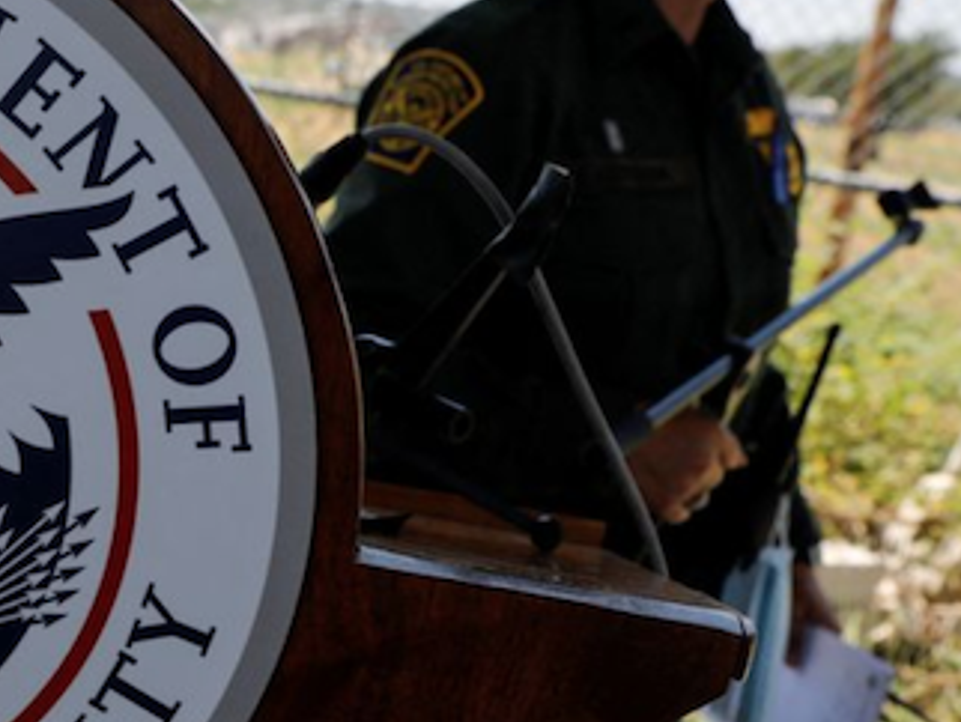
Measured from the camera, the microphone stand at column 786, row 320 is 188 cm away.
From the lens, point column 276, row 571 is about 116 cm away.
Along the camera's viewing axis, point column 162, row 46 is 113 cm out.
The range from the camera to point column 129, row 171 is 114 cm.
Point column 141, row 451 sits 116 cm from the camera.
